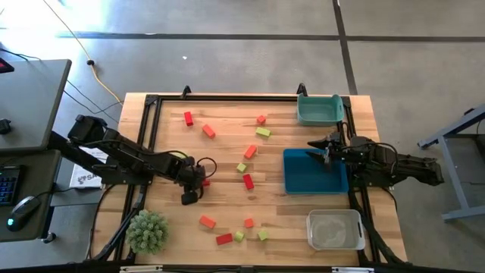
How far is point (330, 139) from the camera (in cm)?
84.8
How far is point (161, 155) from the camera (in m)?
0.775
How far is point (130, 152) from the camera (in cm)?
71.4
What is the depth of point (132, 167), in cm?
87.9
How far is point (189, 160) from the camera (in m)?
0.965
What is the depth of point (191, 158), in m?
0.972
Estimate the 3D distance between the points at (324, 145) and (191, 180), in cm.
52.1
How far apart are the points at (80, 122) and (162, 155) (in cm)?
24.5
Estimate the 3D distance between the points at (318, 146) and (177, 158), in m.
0.537
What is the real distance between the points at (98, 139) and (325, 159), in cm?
73.6
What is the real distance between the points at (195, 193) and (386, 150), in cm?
69.9
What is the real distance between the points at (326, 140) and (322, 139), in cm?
1.5
